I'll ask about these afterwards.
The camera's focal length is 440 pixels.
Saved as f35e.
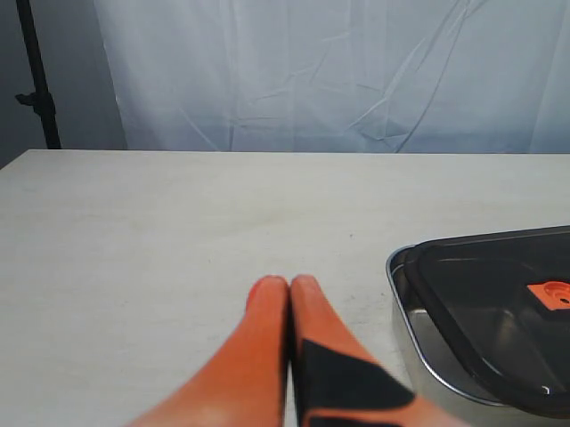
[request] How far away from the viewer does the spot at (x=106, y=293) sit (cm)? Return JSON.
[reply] {"result_cm": 41.4}
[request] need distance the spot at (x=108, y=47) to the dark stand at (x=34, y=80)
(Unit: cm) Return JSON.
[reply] {"result_cm": 13.3}
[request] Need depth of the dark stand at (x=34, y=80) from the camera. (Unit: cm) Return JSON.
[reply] {"result_cm": 72.9}
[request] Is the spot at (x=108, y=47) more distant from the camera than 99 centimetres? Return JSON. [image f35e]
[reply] {"result": false}
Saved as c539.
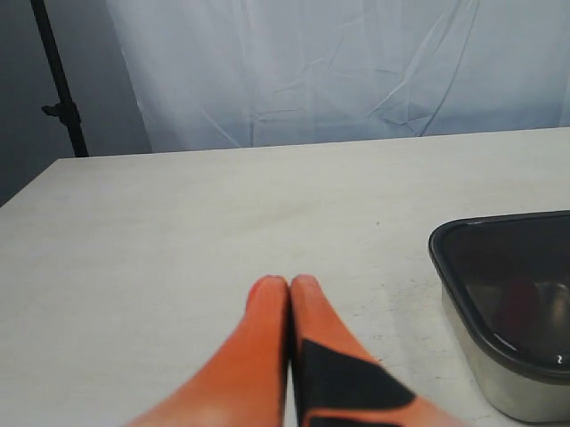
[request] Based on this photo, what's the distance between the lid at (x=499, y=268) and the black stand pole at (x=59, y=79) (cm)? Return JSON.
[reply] {"result_cm": 70.6}
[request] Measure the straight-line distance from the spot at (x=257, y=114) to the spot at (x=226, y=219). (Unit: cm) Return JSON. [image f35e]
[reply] {"result_cm": 29.2}
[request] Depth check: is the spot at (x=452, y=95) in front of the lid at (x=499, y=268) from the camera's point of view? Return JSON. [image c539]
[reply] {"result": false}
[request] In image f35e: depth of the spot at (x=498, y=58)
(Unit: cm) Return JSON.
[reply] {"result_cm": 70.2}
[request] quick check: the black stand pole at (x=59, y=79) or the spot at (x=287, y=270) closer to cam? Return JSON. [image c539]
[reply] {"result": "spot at (x=287, y=270)"}
